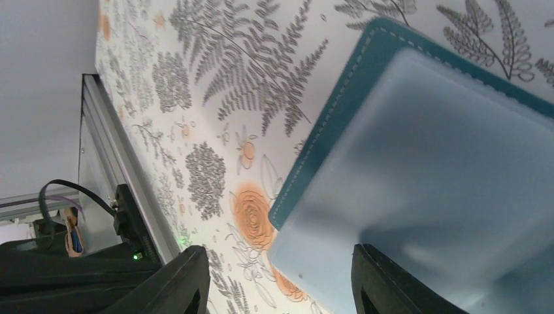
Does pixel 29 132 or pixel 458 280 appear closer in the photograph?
pixel 458 280

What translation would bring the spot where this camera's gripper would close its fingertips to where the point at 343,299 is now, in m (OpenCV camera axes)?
(0.023, 0.019, 0.011)

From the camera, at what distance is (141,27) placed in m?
0.263

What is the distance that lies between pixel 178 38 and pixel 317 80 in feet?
0.465

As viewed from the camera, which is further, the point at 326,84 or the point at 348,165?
the point at 326,84

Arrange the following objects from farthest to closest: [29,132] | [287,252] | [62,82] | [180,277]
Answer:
[29,132] → [62,82] → [287,252] → [180,277]

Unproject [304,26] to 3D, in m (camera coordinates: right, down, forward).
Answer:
(0.012, -0.062, 0.131)

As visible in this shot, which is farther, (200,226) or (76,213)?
(76,213)

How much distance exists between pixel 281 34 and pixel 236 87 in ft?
0.150

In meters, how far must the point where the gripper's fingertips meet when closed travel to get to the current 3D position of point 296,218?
0.016

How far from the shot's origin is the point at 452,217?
79 mm

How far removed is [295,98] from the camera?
0.141 m

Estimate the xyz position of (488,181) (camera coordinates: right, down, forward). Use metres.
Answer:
(0.055, 0.006, 0.072)

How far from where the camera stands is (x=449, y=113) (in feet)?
0.235

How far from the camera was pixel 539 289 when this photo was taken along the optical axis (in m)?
0.076

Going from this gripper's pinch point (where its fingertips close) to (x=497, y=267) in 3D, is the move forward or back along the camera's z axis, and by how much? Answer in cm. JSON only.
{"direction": "back", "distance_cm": 1.7}

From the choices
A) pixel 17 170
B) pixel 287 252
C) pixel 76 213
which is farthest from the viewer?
pixel 76 213

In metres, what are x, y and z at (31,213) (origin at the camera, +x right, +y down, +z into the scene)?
(-0.494, 0.108, 0.555)

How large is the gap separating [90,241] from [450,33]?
688mm

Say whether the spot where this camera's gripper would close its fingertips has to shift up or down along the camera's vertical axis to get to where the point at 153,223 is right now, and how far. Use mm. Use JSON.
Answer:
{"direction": "down", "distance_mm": 35}

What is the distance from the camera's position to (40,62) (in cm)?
38.9

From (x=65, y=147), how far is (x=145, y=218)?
33.3 centimetres

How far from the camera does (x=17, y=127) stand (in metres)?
0.437

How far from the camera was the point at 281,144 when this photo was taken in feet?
0.499

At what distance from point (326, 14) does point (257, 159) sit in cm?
8.5

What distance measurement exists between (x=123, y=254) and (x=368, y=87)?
31.0cm

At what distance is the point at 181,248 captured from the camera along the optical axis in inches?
10.54
